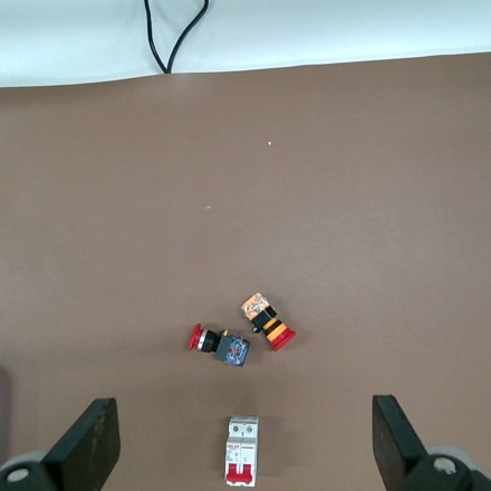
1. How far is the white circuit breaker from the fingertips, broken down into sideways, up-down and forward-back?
3 cm left, then 25 cm down, then 33 cm forward
